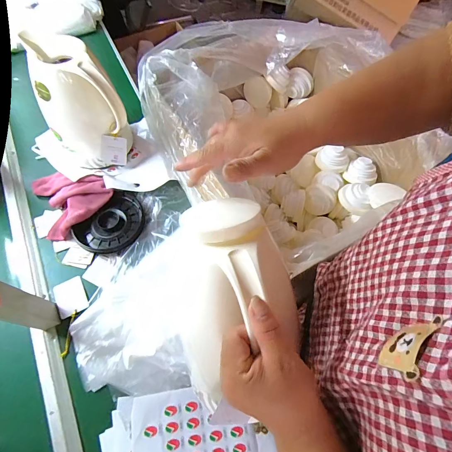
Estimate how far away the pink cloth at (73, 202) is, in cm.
62.3
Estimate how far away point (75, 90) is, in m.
0.52
